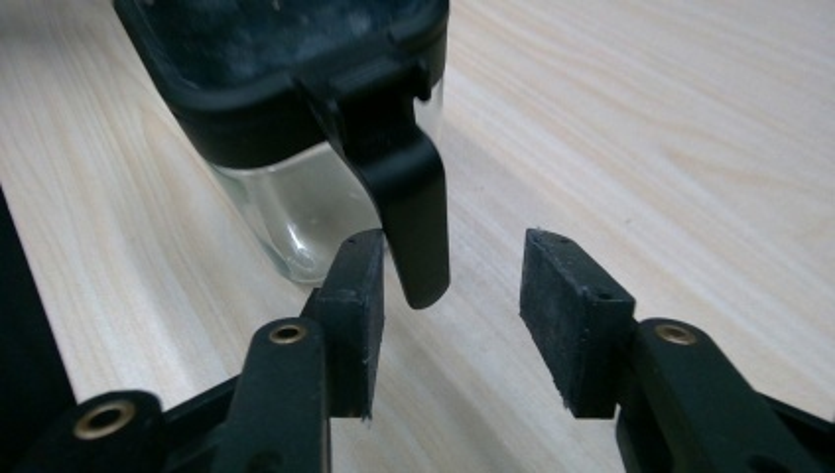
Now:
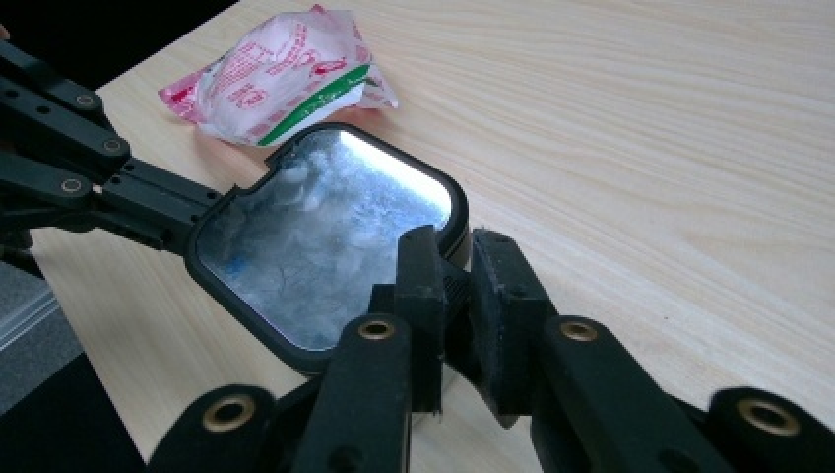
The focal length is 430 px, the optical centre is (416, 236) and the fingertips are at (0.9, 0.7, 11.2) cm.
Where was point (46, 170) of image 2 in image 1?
out of view
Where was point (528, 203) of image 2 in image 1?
[513, 93]
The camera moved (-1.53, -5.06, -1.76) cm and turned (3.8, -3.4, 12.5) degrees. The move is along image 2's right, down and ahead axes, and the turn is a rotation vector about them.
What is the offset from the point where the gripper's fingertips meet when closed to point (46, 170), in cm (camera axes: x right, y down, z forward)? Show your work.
Match in image 1: out of view, so can't triangulate
Estimated depth ≈ 13.5 cm
Right of the camera ≈ -11.8 cm
Down from the camera ≈ -2.1 cm
Offset = (right, down, depth) - fingertips = (-11.8, -2.1, 13.5) - (0.9, 0.7, 11.2) = (-12.7, -2.8, 2.3) cm
Would the fingertips close on that exact spot? no
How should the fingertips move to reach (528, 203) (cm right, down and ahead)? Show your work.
Match in image 1: (513, 93)
Lens distortion: small
With the camera's turn undone = (513, 93) rotated by (-3.8, 3.4, -12.5) degrees = (508, 102)
Disparity in y = 102 - 203 = -101 px
Pixels from centre = 102 - 236 = -134 px
Depth = (focal length × move down - pixels from centre × move ahead) / disparity = (430 × (-5.06) - (-134) × (-1.76)) / (-101) = (-2175.8 - 235.84) / (-101) = -2411.64 / (-101) = 23.9 cm
Right of the camera = (x - centre x) × depth / focal length = (528 - 416) × 23.9 / 430 = 6.2 cm
Down from the camera = (y - centre y) × depth / focal length = (203 - 236) × 23.9 / 430 = -1.8 cm
Offset = (right, down, depth) - fingertips = (6.2, -1.8, 23.9) - (0.9, 0.7, 11.2) = (5.3, -2.5, 12.7) cm
Would the fingertips close on that exact spot? no
